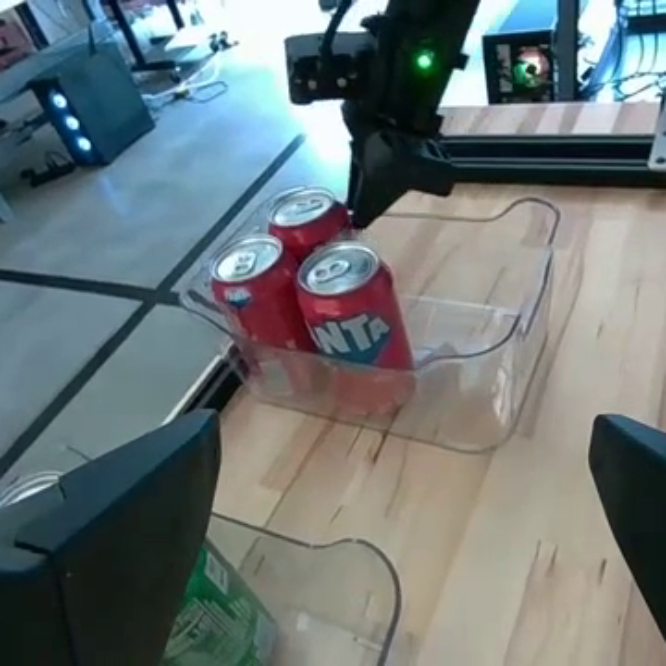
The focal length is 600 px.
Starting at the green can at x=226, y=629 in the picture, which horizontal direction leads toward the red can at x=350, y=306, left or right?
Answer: right
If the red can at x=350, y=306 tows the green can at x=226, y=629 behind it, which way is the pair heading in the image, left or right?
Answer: right
